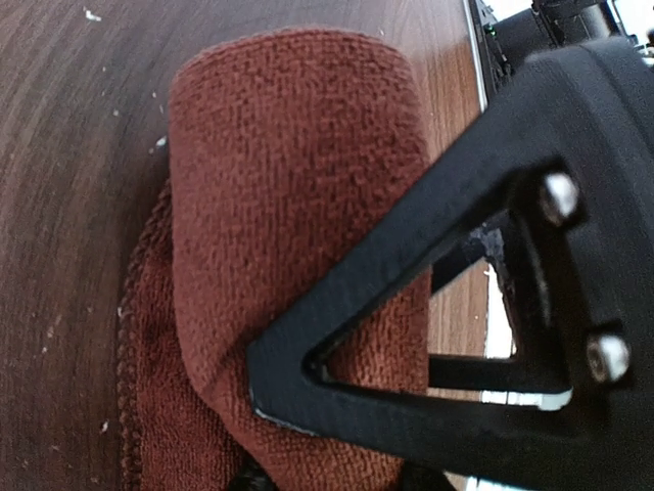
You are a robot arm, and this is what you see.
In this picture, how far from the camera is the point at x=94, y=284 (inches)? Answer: about 2.9 in
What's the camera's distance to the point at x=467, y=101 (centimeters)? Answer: about 23.4 cm
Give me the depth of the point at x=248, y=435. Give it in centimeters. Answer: about 6.1 cm
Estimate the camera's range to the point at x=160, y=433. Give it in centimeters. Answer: about 7.6 cm
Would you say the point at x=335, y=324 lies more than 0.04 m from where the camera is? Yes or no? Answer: yes
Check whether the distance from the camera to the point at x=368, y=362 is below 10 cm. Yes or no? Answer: yes
